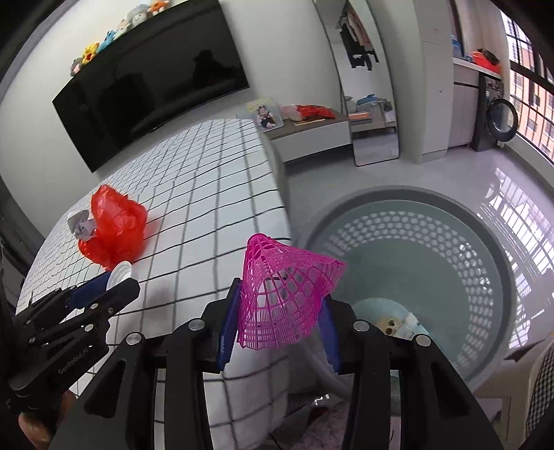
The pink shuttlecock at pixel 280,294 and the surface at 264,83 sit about 1489 mm from each other.
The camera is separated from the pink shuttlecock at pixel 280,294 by 129 mm.
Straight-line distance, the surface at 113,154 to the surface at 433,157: 2514 mm.
